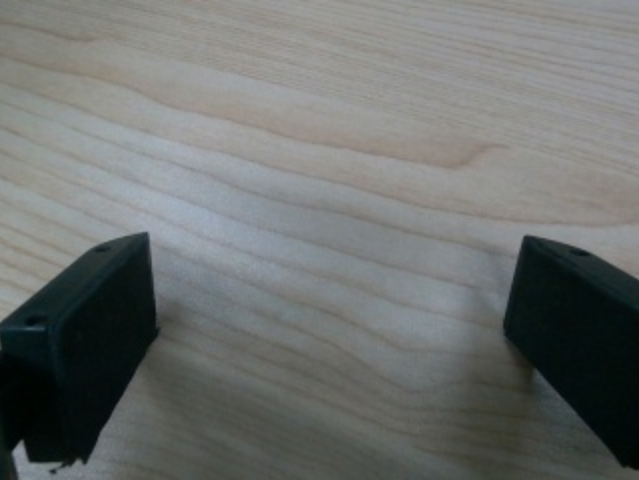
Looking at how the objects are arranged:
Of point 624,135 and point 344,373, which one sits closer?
point 344,373

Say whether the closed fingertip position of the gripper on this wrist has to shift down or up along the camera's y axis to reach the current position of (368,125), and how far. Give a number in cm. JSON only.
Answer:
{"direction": "up", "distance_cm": 4.2}

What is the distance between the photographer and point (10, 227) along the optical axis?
0.11 m

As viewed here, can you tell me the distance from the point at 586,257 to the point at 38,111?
5.74 inches

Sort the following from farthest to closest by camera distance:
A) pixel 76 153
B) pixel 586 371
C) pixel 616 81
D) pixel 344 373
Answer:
pixel 616 81, pixel 76 153, pixel 344 373, pixel 586 371

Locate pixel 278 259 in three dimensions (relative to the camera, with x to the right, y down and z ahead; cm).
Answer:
(-1.0, 0.5, 10.7)

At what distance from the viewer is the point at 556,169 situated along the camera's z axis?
0.12 meters

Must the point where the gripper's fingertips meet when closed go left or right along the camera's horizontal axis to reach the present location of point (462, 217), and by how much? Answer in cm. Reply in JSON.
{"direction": "right", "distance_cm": 3.7}

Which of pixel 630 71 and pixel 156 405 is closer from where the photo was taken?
pixel 156 405

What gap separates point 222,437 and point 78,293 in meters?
0.05

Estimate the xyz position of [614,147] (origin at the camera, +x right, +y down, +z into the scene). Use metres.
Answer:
(0.084, -0.026, 0.130)

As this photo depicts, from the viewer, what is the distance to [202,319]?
0.324ft

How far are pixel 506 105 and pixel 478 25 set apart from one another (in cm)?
3.7

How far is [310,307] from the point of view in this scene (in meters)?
0.10

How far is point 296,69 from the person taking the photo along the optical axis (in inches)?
5.43

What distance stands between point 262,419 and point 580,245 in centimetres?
8.9

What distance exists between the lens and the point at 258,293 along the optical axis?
0.336ft

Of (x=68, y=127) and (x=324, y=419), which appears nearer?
(x=324, y=419)

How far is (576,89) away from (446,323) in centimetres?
9.1

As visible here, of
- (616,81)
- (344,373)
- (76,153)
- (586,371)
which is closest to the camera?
(586,371)

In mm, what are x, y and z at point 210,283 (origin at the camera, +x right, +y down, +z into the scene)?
(-26, 10, 103)

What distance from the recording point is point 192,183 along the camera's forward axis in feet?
0.38

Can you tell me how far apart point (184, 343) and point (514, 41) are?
141 mm

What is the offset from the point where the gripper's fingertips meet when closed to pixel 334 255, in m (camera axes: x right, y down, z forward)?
(0.003, -0.005, -0.004)

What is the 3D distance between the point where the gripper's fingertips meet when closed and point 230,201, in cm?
3.0

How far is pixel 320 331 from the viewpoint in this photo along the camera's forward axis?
99mm

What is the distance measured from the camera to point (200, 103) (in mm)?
129
